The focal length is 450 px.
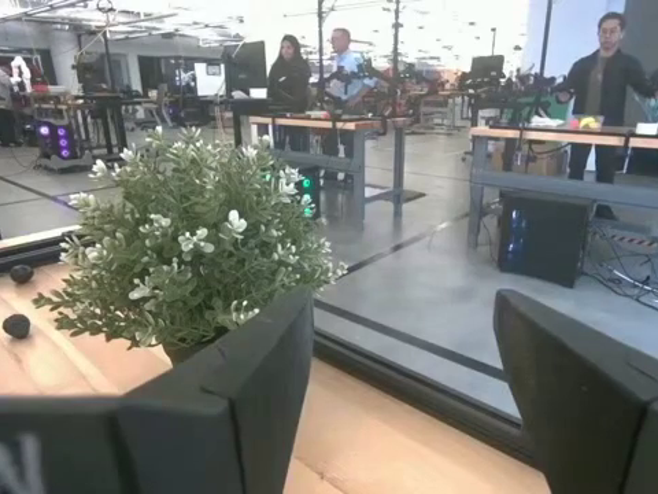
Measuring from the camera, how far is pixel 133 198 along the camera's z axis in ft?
0.983

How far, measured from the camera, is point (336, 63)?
3.183 metres

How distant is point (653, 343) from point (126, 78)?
166.44 inches

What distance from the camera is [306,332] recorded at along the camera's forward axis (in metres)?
0.101

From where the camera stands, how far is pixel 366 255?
278.9 centimetres

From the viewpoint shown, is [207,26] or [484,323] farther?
[207,26]

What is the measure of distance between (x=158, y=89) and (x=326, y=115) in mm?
1699

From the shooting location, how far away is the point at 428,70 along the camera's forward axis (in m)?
3.492

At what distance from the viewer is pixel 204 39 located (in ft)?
12.196

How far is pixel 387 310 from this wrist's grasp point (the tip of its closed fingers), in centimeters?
203.4

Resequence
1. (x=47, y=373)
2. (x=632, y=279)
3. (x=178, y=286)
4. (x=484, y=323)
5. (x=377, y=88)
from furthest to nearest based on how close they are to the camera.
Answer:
(x=377, y=88) > (x=632, y=279) > (x=484, y=323) > (x=47, y=373) > (x=178, y=286)

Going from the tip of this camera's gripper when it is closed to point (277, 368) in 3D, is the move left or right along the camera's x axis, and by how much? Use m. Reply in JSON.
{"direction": "left", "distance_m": 0.027}

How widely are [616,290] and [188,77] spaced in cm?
357.1

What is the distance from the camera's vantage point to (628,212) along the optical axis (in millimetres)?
2536

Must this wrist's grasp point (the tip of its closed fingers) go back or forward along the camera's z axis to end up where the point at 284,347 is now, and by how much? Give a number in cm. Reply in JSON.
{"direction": "back", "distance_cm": 2.4}

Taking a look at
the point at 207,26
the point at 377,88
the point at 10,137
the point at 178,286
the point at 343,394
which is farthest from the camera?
the point at 10,137

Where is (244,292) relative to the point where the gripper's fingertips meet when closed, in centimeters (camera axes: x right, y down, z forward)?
(-7.3, 1.3, 19.1)

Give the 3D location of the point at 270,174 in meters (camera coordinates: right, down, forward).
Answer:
(-0.040, -0.051, 0.314)

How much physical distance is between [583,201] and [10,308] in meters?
2.427

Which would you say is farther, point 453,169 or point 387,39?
point 453,169

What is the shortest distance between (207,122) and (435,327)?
2.865 m

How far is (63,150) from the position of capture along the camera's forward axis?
4.146 m

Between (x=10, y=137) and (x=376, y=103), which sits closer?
(x=376, y=103)

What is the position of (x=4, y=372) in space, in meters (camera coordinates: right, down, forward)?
(-0.310, 0.120, 0.439)

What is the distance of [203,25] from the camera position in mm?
3696

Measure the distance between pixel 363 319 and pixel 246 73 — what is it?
2.254 metres

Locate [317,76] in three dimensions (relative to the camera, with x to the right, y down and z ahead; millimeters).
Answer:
(-81, -1249, 3231)
